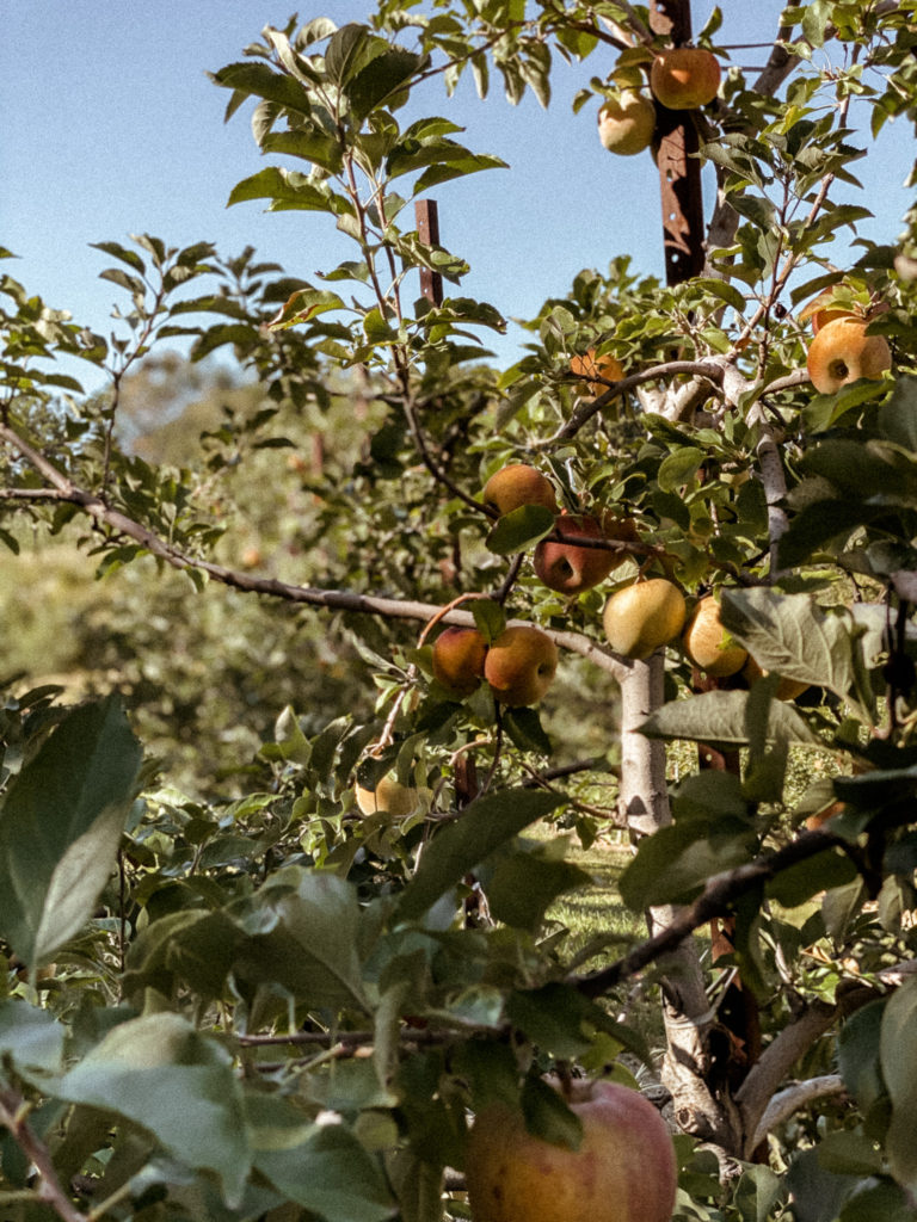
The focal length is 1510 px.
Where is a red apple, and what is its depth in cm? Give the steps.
Pixel: (573, 559)
Edge pixels: (545, 582), (603, 531)
Span in pixels = sqrt((603 - 545)**2 + (582 - 531)**2) = 77 px
Actual span ~ 6.7 cm
Depth = focal length * actual span / span in pixels = 1510 * 6.7 / 77 = 131.4 cm
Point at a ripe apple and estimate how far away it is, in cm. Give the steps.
Pixel: (847, 355)
Edge pixels: (807, 368), (886, 341)
Span in pixels = sqrt((886 - 807)**2 + (368 - 341)**2) = 83 px
Actual span ~ 6.4 cm
Depth = focal length * actual span / span in pixels = 1510 * 6.4 / 83 = 116.4 cm
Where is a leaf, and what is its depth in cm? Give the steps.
Pixel: (170, 1093)
Edge pixels: (102, 1040), (248, 1155)
Span in pixels = sqrt((248 - 102)**2 + (1155 - 1040)**2) = 186 px
Actual span ~ 7.8 cm
Depth = focal length * actual span / span in pixels = 1510 * 7.8 / 186 = 63.3 cm
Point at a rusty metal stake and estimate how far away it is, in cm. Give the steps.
Pixel: (429, 240)
Edge pixels: (424, 199), (435, 304)
Span in pixels = sqrt((435 - 424)**2 + (304 - 199)**2) = 106 px
Actual span ~ 12.5 cm
Depth = focal length * actual span / span in pixels = 1510 * 12.5 / 106 = 178.1 cm
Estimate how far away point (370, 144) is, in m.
1.15
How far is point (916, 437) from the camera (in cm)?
75.5
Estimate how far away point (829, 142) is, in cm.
117.0
